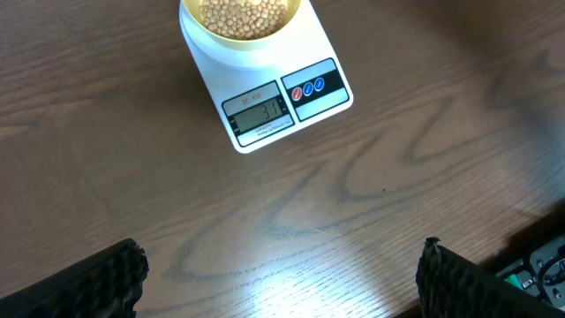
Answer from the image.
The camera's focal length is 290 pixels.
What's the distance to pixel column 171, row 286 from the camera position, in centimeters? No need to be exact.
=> 31 cm
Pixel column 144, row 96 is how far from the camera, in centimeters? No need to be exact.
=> 33 cm
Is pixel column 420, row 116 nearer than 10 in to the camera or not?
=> Nope
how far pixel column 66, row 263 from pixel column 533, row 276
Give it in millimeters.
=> 529 mm
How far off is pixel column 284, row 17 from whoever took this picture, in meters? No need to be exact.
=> 0.30 m
